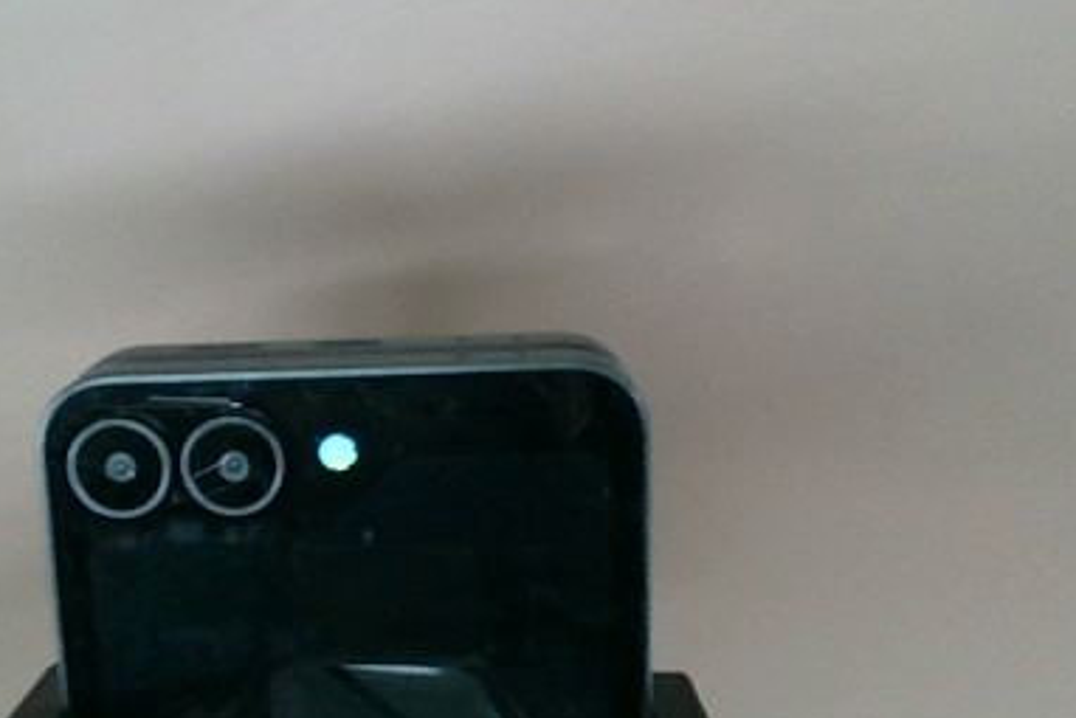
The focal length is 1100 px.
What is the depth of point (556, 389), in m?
0.129
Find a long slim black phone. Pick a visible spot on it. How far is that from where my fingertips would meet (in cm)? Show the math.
Where the fingertips would meet: pixel (368, 709), depth ≈ 16.4 cm
Long slim black phone: pixel (350, 564), depth ≈ 13.3 cm
Forward = object depth − fingertip depth = 13.3 − 16.4 = -3.1 cm
Right of the fingertips ≈ 0.0 cm
Down from the fingertips ≈ -3.0 cm
Total distance = √(forward² + right² + down²) = √((-3.1)² + 0.0² + (-3.0)²) = 4.3 cm
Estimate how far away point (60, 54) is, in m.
0.249
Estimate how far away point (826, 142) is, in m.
0.264
